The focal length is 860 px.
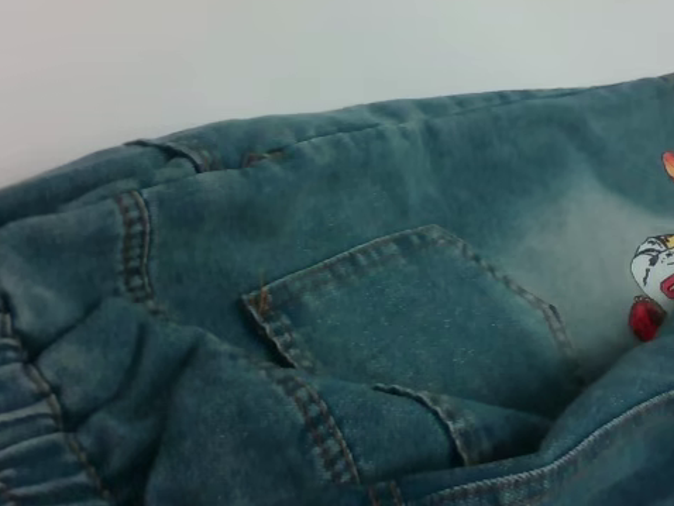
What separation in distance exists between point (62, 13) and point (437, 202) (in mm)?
172

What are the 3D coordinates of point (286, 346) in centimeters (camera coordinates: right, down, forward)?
(-1.7, 3.1, 28.7)

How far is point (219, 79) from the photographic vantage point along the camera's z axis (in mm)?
369

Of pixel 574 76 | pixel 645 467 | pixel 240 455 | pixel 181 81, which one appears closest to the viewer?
pixel 240 455

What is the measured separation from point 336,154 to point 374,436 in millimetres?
135

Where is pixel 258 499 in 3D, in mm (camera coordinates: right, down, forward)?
(-20, 63, 217)

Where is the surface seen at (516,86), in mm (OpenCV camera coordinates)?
(100, -92, 484)

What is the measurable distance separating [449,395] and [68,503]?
5.90 inches

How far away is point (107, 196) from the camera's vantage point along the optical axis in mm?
259

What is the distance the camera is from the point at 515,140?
43.4 centimetres

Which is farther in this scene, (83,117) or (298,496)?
(83,117)

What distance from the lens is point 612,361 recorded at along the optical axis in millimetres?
367

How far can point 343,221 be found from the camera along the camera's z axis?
333 millimetres

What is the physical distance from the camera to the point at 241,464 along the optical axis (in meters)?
0.218

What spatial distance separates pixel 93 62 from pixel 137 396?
0.168 m

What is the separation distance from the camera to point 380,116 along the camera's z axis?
1.245 ft

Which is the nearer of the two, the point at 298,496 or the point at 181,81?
the point at 298,496

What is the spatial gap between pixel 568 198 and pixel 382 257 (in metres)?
0.138

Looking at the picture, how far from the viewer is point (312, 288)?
0.308m

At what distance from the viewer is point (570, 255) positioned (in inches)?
15.78

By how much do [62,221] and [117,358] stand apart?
1.74 inches

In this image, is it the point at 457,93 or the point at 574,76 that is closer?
the point at 457,93

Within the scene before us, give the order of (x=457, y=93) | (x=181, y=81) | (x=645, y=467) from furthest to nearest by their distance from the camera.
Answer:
(x=457, y=93)
(x=181, y=81)
(x=645, y=467)
